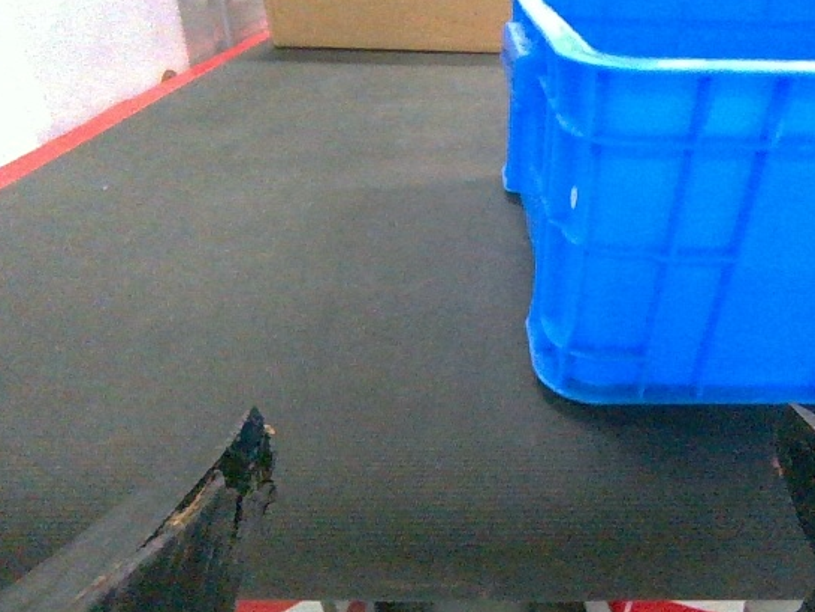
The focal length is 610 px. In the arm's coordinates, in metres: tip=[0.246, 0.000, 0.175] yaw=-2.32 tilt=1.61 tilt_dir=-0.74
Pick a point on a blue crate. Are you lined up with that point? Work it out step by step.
Blue crate: at (721, 145)
Going straight down, the gripper lands: below the image
Gap right in the image ≈ 0.084 m
Gap up in the image ≈ 0.148 m
Image right, in the arm's axes = (cos(yaw), sin(yaw)) = (cos(-2.32), sin(-2.32)) = (-0.681, -0.732)
Image up, in the arm's axes = (-sin(yaw), cos(yaw)) = (0.732, -0.681)
Move = gap right × image right + gap up × image up = 0.084 × (-0.681, -0.732) + 0.148 × (0.732, -0.681) = (0.051, -0.162) m
Target = tip + move = (0.246, 0.000) + (0.051, -0.162) = (0.297, -0.162) m
Length of the move = √(0.051² + (-0.162)²) = 0.170 m
Lined up (within 0.02 m)? 0.170 ≥ 0.02, so no
